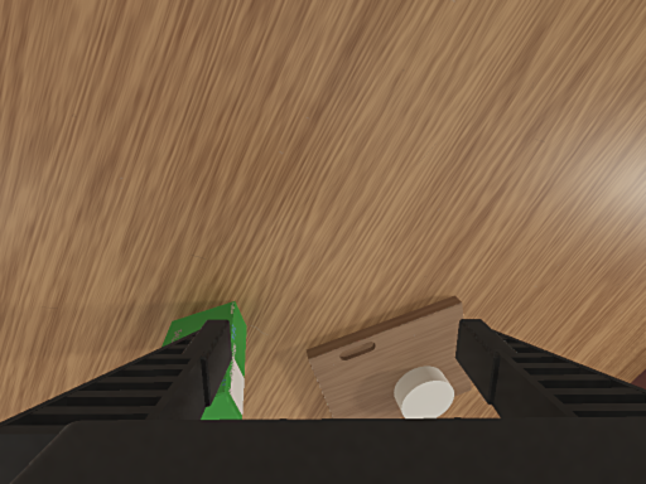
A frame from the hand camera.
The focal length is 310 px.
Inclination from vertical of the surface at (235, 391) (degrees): 0°
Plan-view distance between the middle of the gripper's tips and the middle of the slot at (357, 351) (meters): 0.114 metres
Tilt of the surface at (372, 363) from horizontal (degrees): 0°
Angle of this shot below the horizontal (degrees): 65°
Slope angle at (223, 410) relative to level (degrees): 1°
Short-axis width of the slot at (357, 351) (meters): 0.011 metres
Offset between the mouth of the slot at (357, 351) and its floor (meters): 0.004 metres
